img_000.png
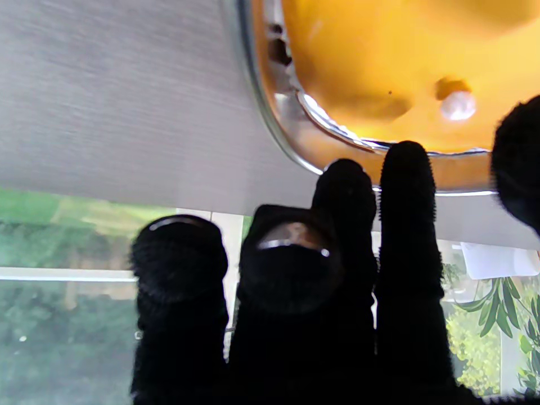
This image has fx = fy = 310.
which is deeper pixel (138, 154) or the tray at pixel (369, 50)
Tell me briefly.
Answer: Probably pixel (138, 154).
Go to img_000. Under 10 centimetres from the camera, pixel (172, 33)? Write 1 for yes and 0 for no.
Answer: 1
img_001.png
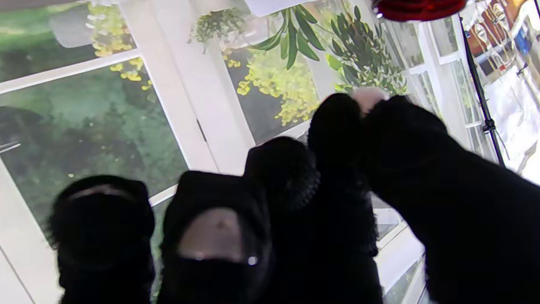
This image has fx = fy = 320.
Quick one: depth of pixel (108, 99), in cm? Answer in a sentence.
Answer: The camera is 43.0 centimetres from pixel (108, 99).
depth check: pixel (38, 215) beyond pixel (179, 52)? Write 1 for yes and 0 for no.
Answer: 0
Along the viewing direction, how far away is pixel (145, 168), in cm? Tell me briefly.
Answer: About 45.9 centimetres from the camera.
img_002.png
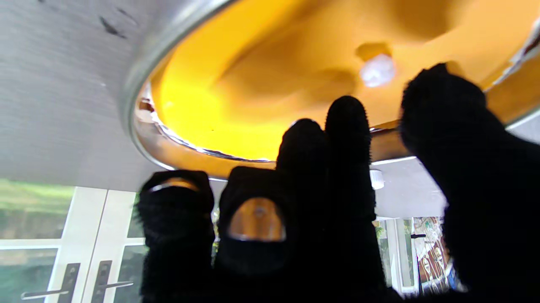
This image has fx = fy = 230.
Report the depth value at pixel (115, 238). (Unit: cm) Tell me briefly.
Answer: 37.9 centimetres from the camera.
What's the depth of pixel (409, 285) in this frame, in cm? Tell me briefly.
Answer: Estimated at 112.2 centimetres.
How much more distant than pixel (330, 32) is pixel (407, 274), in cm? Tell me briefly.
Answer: About 105.3 centimetres.
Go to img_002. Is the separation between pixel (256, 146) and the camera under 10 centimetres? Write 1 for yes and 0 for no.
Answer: 0
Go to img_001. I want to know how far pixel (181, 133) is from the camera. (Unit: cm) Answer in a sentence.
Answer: Pixel (181, 133) sits about 50.0 centimetres away.
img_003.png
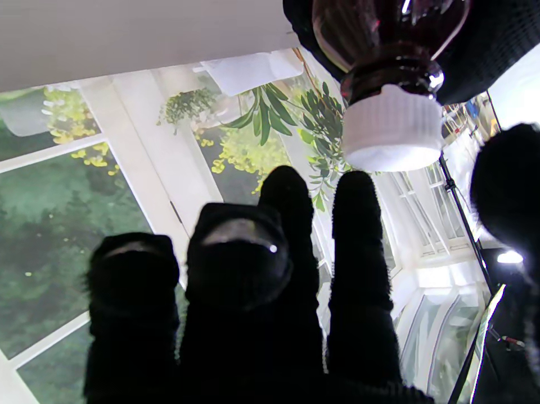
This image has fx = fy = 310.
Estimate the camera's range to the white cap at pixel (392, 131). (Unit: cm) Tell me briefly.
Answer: Estimated at 8.6 centimetres.
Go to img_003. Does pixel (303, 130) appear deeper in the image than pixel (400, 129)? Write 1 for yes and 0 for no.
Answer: 1
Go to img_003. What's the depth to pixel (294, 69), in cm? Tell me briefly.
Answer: Estimated at 73.9 centimetres.
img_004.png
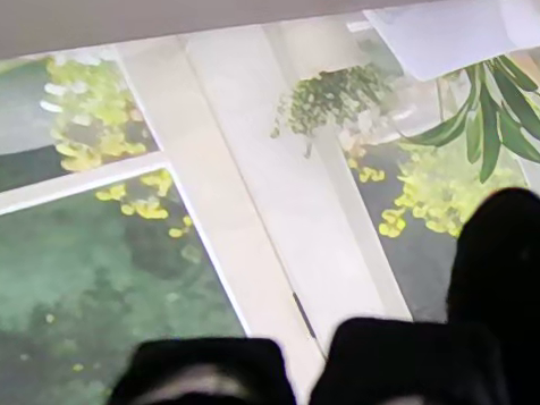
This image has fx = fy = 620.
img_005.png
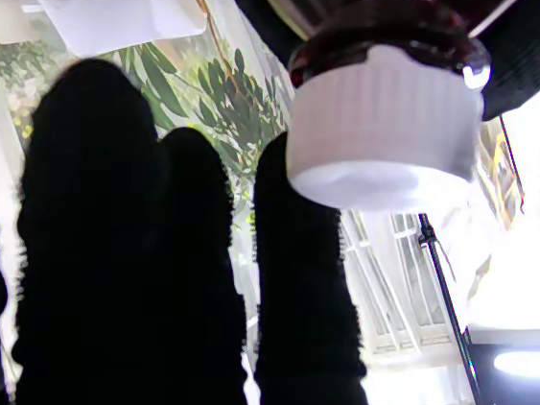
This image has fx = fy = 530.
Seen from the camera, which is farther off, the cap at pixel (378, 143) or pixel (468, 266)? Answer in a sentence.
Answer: Pixel (468, 266) is further.
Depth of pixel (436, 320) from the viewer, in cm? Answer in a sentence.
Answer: That's 140.9 centimetres.
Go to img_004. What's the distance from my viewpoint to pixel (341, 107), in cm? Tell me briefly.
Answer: Close to 54.7 centimetres.
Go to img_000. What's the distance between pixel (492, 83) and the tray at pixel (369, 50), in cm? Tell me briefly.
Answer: Around 4.1 centimetres, point to point.
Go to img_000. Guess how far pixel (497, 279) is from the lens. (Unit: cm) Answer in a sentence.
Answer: The camera is 58.1 centimetres from pixel (497, 279).
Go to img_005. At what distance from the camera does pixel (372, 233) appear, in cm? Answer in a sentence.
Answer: It's about 119.3 centimetres away.
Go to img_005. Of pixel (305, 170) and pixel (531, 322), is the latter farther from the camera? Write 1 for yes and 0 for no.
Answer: 1
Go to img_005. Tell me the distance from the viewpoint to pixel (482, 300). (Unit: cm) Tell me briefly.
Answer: Somewhere near 258.4 centimetres.
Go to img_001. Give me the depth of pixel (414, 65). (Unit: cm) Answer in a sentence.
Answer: Pixel (414, 65) sits about 99.2 centimetres away.
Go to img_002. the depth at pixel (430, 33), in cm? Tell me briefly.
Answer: Approximately 8.2 centimetres.
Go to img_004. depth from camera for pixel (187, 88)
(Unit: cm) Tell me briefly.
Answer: 50.4 centimetres or so.
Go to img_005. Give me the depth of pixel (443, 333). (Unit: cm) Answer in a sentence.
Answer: I'd say 144.1 centimetres.
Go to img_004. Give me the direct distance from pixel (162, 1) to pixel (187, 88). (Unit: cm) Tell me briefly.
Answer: Looks like 7.4 centimetres.
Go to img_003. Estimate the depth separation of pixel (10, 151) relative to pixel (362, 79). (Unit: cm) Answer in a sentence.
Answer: I'd say 26.5 centimetres.
